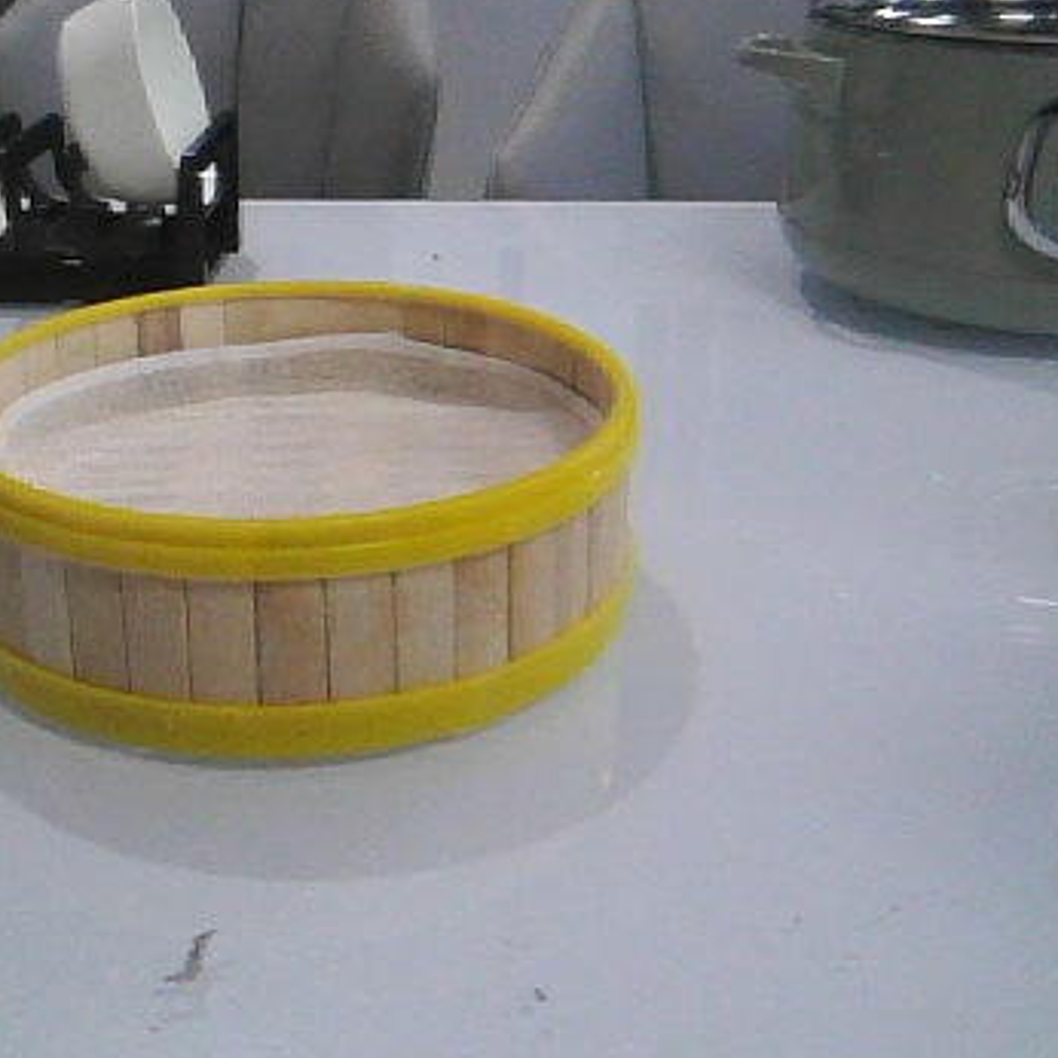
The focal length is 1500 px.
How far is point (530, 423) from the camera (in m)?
0.53
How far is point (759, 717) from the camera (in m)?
0.43
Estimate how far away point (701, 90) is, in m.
1.08
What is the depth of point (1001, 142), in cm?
64.8
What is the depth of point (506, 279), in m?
0.82
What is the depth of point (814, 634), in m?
0.47
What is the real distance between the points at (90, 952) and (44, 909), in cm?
2.0
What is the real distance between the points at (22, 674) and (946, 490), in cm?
34.6
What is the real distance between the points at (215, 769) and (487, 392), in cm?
20.6
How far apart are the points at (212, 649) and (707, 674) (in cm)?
15.2
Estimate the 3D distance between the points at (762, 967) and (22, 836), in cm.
18.2
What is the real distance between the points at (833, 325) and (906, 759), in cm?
37.6
